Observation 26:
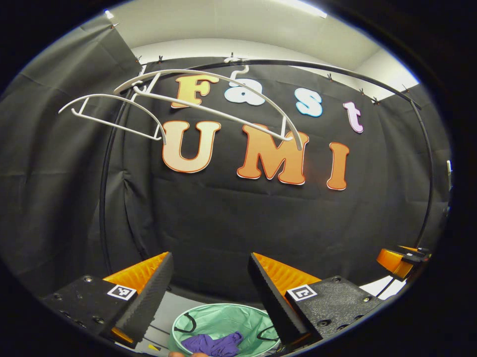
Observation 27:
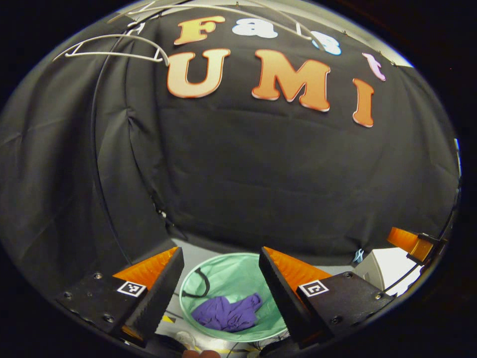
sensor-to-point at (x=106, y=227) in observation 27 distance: 531 millimeters
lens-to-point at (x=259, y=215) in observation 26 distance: 759 millimeters
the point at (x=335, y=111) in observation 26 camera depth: 782 millimeters
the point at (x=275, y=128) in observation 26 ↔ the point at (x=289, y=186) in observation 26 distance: 331 millimeters
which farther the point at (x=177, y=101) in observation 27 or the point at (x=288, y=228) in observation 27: the point at (x=288, y=228) in observation 27
